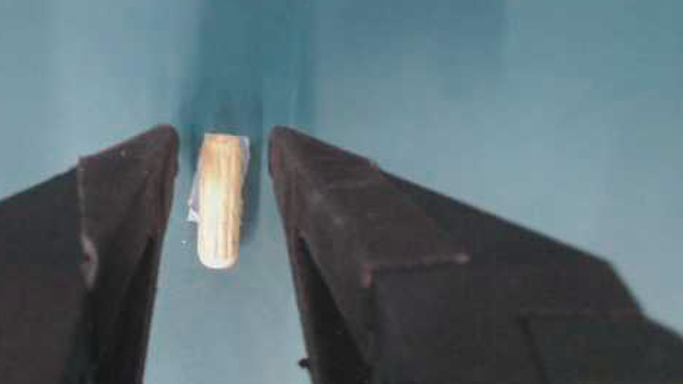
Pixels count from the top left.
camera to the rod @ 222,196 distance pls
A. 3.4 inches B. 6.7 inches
B
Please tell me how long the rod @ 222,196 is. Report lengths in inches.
0.9 inches
